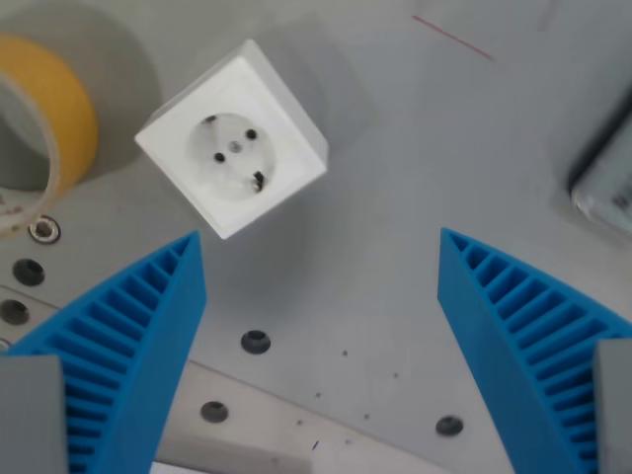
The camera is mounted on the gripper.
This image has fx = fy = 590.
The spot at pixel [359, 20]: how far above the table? It's 0.0 inches up.
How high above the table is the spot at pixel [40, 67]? It's 1.0 inches up.
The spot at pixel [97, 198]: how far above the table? It's 0.0 inches up.
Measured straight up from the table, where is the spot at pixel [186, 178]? It's 1.9 inches up.
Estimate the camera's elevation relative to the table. The camera is at 11.9 inches.
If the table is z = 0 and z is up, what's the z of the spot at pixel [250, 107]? It's 1.9 inches up.
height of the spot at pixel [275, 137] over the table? It's 2.0 inches up.
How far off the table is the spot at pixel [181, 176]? It's 1.8 inches up.
